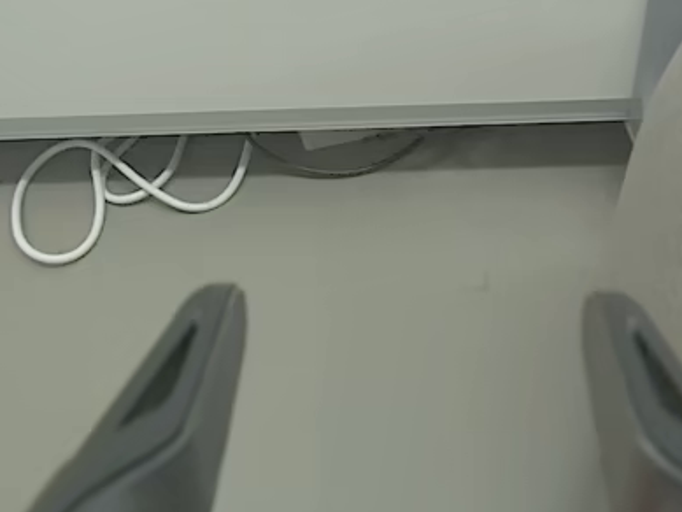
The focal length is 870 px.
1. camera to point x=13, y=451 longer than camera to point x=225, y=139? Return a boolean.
False
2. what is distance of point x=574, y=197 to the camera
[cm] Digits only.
70.9
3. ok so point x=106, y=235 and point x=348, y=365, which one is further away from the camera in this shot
point x=106, y=235
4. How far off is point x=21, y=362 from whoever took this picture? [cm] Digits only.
62.9
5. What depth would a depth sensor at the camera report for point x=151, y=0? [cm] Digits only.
63.2
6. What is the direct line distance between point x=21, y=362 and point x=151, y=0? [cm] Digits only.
27.5
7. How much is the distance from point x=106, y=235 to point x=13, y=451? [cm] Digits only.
20.6
